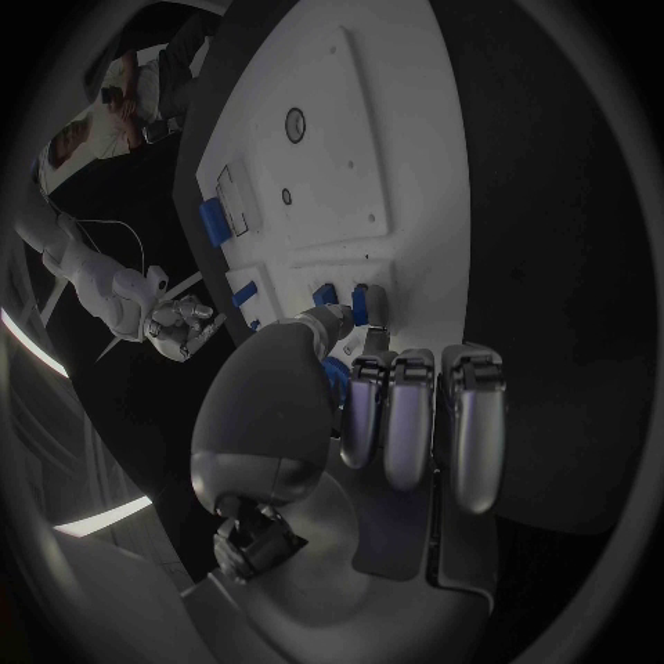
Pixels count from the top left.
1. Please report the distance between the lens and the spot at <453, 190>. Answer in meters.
I'd estimate 0.079 meters.
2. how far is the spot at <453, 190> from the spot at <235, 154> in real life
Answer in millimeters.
I get 225 millimeters.
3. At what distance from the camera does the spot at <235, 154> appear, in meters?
Its depth is about 0.165 meters.
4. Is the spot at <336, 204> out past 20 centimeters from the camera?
Nope.
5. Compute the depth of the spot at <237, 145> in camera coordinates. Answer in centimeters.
The camera is 15.7 centimeters from the spot at <237, 145>.
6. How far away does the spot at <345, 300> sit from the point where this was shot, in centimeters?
16.6 centimeters or so.
